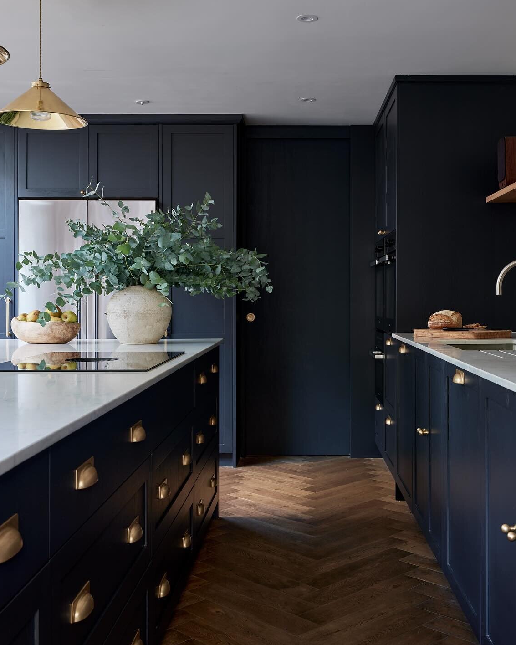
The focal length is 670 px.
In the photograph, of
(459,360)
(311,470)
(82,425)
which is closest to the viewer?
(82,425)

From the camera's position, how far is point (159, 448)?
192 cm

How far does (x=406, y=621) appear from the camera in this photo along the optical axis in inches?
86.6

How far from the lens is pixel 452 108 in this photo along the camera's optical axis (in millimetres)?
3777

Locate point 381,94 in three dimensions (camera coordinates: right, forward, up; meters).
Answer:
(0.76, 4.17, 1.39)

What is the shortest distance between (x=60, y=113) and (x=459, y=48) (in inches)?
79.4

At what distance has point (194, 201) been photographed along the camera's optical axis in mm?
4634

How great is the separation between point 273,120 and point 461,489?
11.2ft

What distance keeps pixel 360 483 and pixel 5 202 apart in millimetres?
3041

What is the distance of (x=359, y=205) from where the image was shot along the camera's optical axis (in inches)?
190

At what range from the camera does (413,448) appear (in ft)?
10.1

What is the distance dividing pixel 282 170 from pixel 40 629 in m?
4.34

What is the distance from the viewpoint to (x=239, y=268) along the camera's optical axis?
282cm

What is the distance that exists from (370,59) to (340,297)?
1.84 meters

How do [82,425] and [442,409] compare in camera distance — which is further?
[442,409]

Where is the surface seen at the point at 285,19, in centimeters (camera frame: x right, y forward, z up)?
(13, 311, 137)

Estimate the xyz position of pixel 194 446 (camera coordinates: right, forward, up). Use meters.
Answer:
(-0.25, 2.64, -0.49)

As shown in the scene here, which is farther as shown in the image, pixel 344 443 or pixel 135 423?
pixel 344 443

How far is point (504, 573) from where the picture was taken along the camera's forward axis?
1.62 m

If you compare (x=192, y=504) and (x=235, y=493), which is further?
(x=235, y=493)

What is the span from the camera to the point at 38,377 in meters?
1.73

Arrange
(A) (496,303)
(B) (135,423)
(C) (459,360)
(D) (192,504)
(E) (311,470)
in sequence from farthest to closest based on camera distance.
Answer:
(E) (311,470), (A) (496,303), (D) (192,504), (C) (459,360), (B) (135,423)

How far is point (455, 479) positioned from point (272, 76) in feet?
8.55
